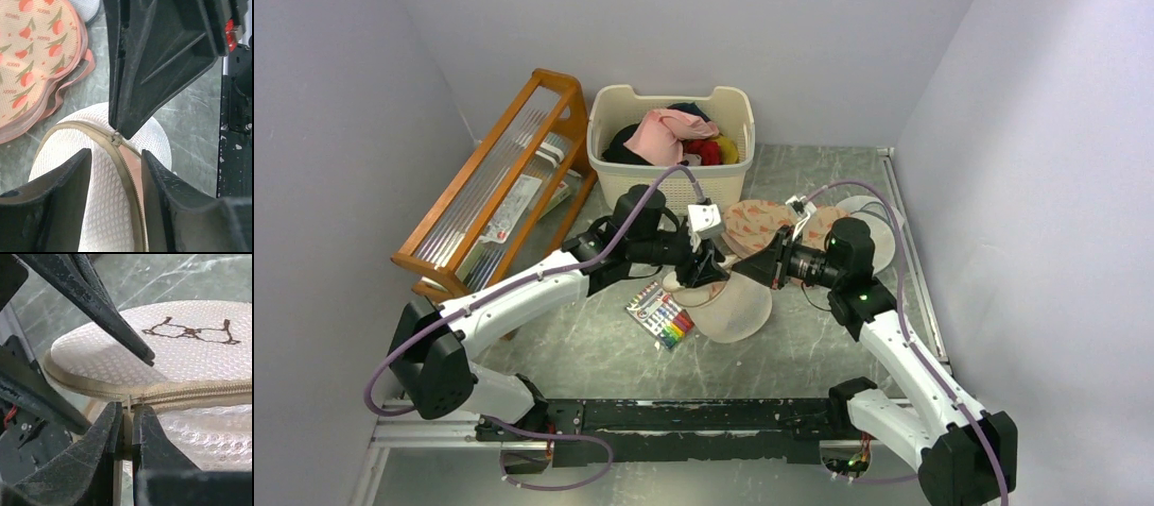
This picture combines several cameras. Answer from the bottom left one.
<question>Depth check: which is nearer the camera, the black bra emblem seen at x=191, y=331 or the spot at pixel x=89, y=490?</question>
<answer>Pretty sure it's the spot at pixel x=89, y=490.</answer>
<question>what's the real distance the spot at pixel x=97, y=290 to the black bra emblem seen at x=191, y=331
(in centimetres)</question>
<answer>~5.5 cm</answer>
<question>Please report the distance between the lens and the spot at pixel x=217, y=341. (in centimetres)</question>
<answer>Around 19.2 cm.</answer>
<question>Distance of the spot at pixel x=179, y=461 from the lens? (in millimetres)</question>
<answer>It's 90 mm away.</answer>
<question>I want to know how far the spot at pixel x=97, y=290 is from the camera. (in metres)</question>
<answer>About 0.175 m from the camera.</answer>
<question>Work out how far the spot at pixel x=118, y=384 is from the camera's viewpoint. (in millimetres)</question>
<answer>About 161 mm.</answer>
